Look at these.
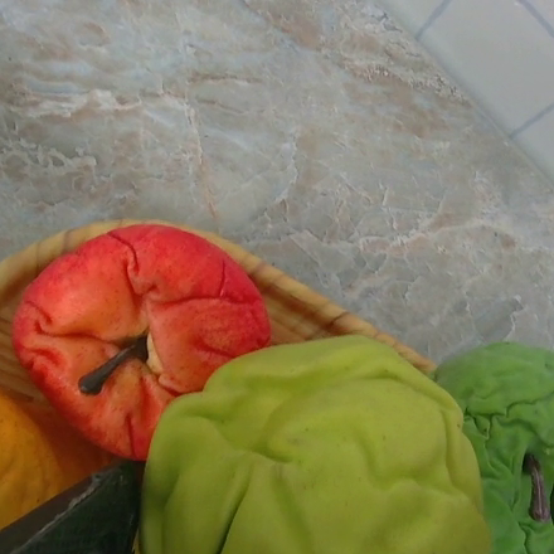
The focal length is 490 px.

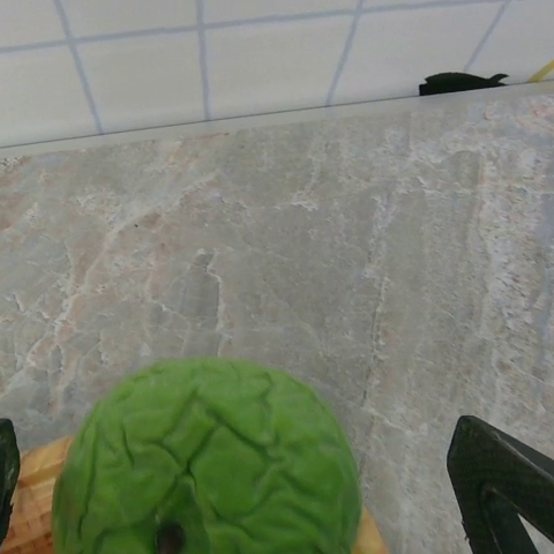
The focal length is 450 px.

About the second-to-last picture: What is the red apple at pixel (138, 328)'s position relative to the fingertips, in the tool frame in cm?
4.7 cm left, 1.9 cm up, 2.6 cm forward
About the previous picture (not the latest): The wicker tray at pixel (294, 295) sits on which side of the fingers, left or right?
left
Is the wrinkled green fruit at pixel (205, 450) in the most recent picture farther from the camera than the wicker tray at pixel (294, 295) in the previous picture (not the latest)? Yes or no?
no
